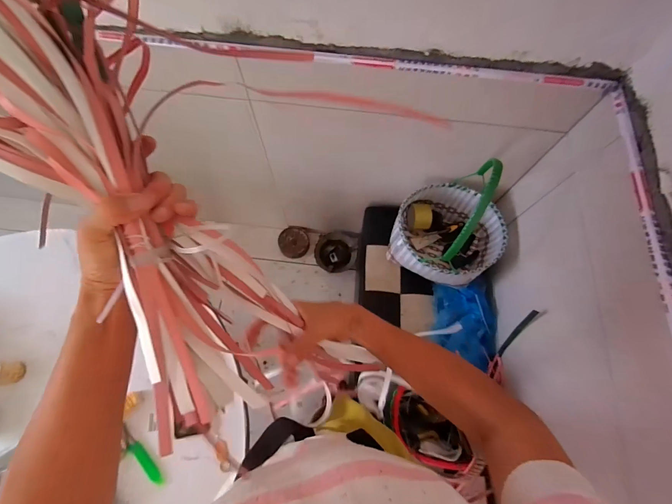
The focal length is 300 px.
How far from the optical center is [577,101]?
0.712 m

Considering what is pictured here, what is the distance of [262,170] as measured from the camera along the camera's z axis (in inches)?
47.41

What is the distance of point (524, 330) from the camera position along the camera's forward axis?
825 millimetres

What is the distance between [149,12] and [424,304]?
1019mm

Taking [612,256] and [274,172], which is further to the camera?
[274,172]

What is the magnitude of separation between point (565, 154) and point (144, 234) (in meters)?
0.922

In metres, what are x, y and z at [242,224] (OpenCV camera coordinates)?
(-0.413, -0.120, 1.353)

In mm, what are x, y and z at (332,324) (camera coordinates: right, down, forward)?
(-5, 91, 384)

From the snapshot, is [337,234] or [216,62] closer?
[216,62]

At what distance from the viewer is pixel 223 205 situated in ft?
4.078

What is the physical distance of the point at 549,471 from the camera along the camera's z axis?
0.256 m

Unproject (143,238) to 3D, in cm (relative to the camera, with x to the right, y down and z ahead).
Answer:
(-16.5, -1.2, 26.1)

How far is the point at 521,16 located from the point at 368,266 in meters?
0.736

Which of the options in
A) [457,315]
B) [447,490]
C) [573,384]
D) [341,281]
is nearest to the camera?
[447,490]

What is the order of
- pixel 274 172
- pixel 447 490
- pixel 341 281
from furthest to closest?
1. pixel 341 281
2. pixel 274 172
3. pixel 447 490

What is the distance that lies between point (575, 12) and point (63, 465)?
988 millimetres

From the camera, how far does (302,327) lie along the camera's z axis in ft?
1.239

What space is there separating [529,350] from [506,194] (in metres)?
0.496

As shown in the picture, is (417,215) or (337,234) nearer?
(417,215)

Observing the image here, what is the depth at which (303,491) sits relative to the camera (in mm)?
233

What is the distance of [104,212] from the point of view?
243mm

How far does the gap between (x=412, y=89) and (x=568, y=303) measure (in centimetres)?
60.4

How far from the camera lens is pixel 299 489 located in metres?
0.236
